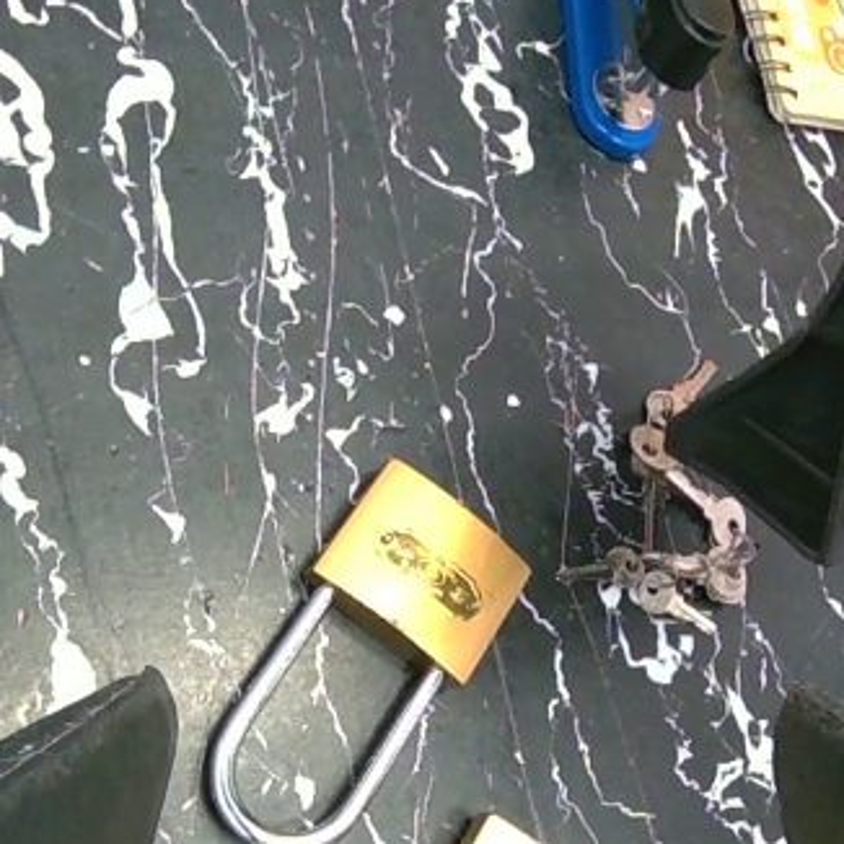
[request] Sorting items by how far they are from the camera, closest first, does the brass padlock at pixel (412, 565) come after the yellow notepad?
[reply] no
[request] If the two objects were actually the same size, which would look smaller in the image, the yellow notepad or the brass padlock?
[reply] the yellow notepad
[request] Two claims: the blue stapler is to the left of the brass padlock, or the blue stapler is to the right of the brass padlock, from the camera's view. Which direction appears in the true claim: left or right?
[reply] right
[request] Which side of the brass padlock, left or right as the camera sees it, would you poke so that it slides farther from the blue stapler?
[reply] right
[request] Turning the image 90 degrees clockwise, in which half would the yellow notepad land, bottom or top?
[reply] bottom
